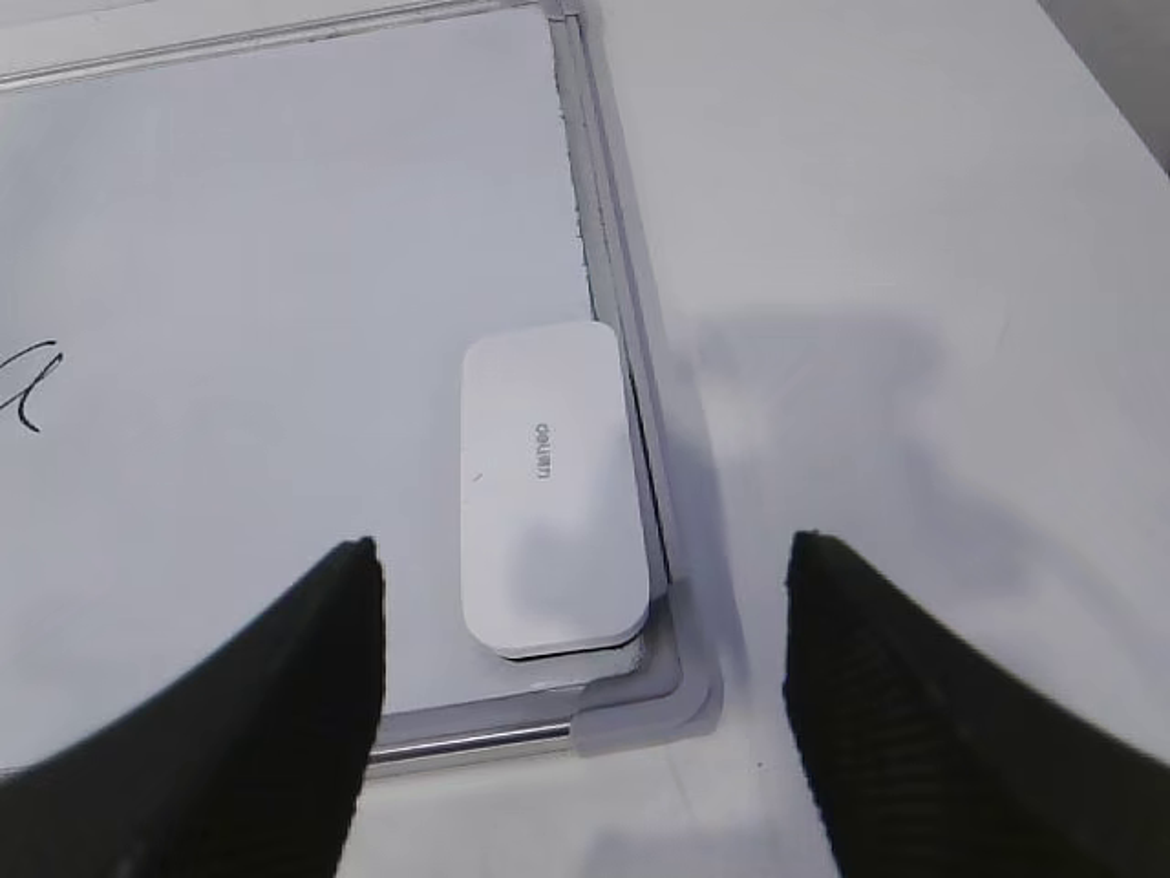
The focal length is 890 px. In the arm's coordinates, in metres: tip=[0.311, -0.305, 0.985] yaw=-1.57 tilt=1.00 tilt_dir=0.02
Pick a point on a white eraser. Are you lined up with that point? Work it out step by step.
White eraser: pixel (549, 485)
Going straight down, the gripper lands at: (592, 806)
Offset right in the image ≈ -0.012 m
Offset up in the image ≈ 0.092 m
Image right, in the arm's axes = (cos(yaw), sin(yaw)) = (cos(-1.57), sin(-1.57)) = (0.001, -1.000)
Image up, in the arm's axes = (-sin(yaw), cos(yaw)) = (1.000, 0.001)
Move = offset right × image right + offset up × image up = -0.012 × (0.001, -1.000) + 0.092 × (1.000, 0.001) = (0.092, 0.012) m
New position = tip + move = (0.311, -0.305) + (0.092, 0.012) = (0.403, -0.293) m
Distance to move = √(0.092² + 0.012²) = 0.093 m
Lined up (within 0.02 m)? 0.093 ≥ 0.02, so no
